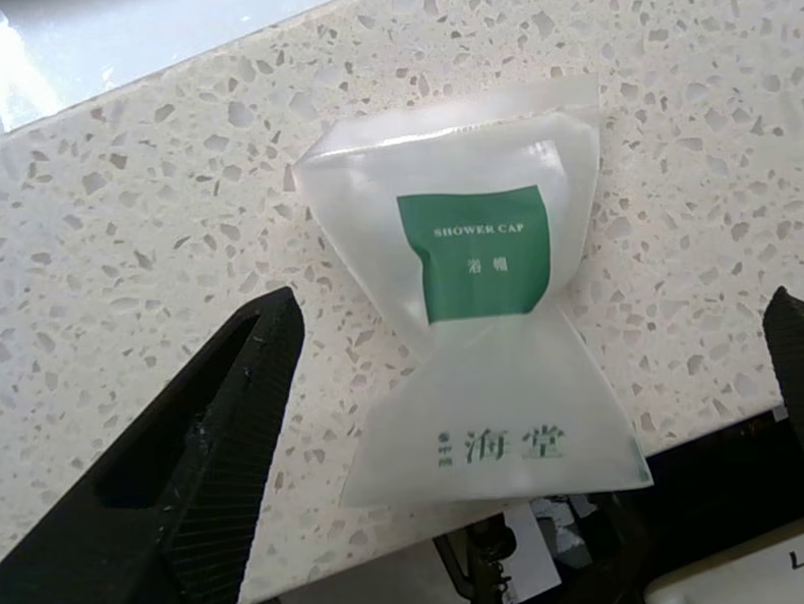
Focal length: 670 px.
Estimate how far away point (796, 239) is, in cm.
16.1
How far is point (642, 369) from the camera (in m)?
0.17
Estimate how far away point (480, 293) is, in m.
0.12
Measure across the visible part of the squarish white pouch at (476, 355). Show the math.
Actual size ≈ 8.5 cm
Opposite edges: (442, 103), (496, 498)
Size in the image = √((496 − 442)² + (498 − 103)²) = 399 px
